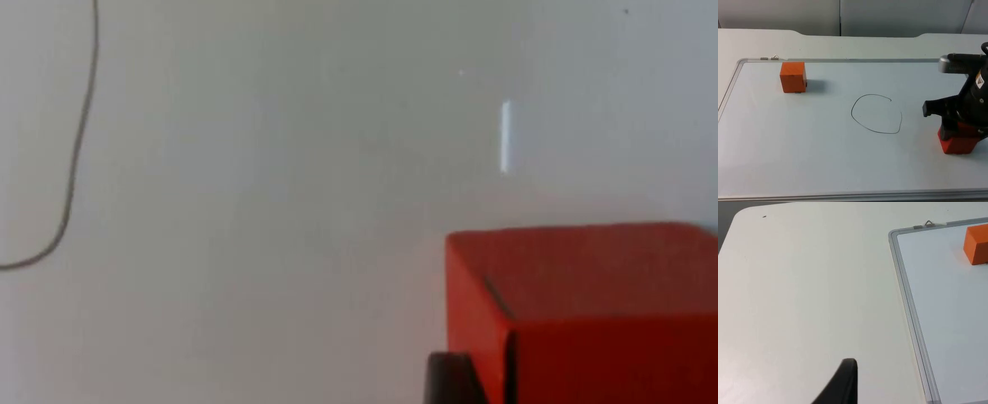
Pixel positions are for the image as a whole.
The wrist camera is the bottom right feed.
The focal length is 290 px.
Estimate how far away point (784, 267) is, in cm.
58.0
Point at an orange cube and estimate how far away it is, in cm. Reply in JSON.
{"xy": [983, 243], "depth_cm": 49.9}
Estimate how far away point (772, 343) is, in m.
0.461
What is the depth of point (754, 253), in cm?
61.7
